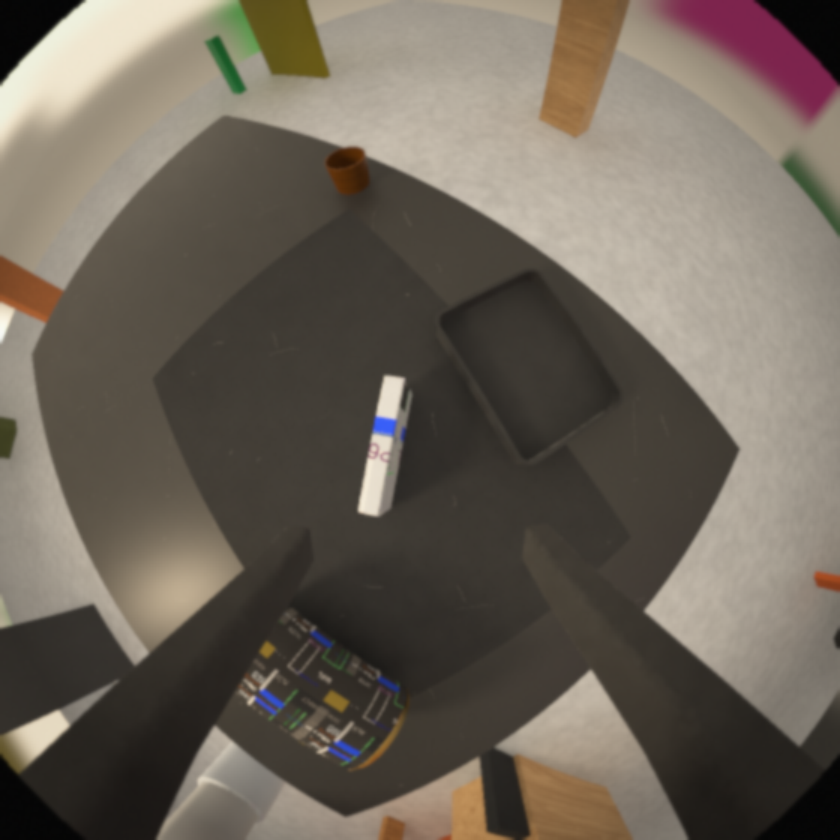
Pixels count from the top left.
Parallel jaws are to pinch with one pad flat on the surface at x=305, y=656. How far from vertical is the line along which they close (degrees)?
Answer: 65 degrees
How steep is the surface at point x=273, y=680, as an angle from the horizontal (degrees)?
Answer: 27 degrees
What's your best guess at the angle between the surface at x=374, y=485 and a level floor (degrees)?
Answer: 1 degree
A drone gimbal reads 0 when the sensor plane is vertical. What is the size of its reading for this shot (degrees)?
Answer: 80 degrees
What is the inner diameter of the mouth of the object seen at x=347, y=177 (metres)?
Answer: 0.03 meters
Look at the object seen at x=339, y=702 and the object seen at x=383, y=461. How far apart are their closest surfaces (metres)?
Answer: 0.08 meters
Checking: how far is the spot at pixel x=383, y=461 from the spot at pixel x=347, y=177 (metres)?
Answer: 0.24 meters
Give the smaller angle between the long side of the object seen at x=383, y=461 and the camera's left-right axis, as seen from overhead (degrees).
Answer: 80 degrees
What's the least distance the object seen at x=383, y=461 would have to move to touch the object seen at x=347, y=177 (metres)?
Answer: 0.19 meters
